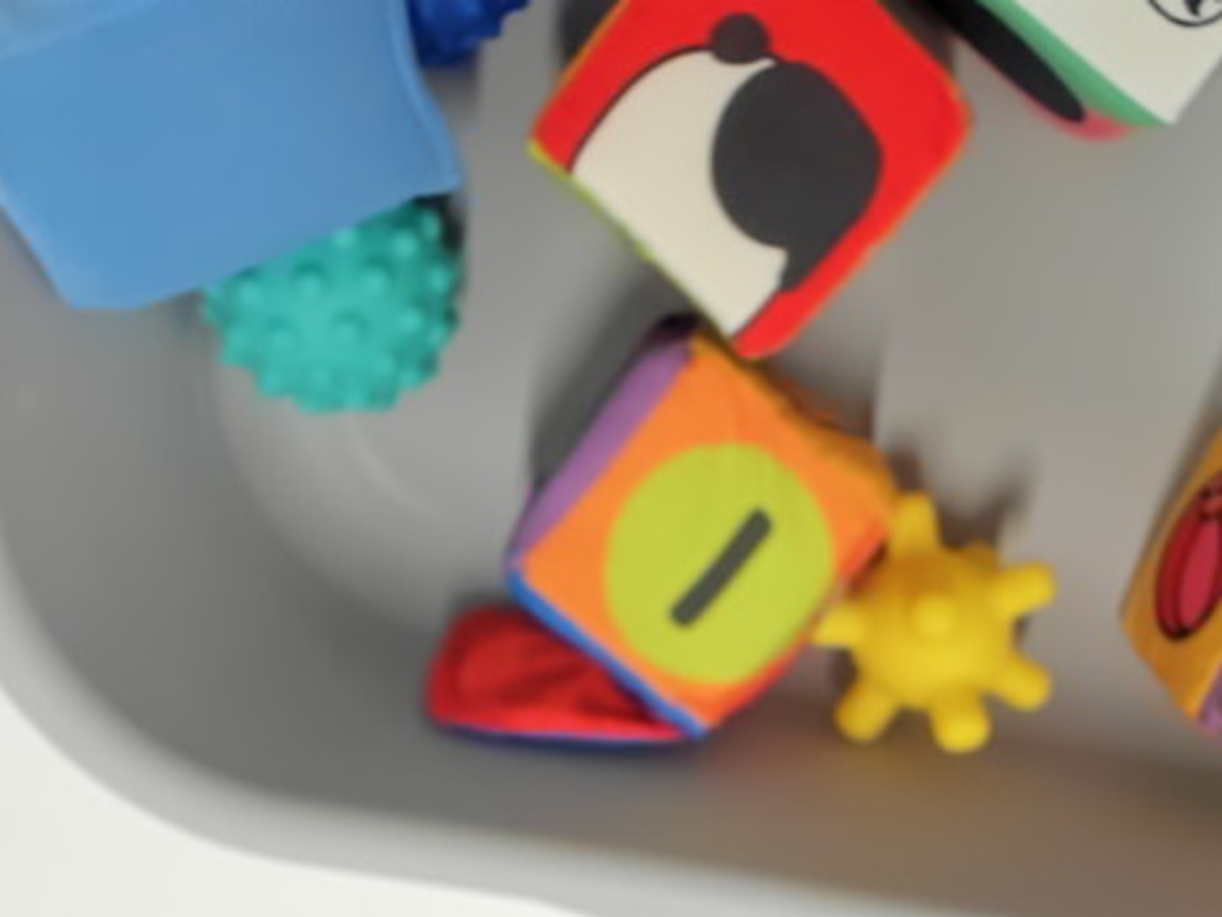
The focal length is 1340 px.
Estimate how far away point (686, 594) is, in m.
0.356
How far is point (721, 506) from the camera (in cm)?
34.9
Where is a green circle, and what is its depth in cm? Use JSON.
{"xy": [721, 559], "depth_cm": 35.4}
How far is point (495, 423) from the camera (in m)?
0.418
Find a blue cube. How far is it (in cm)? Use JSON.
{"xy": [166, 144], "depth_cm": 29.3}
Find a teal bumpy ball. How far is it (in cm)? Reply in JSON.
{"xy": [341, 325], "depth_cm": 34.6}
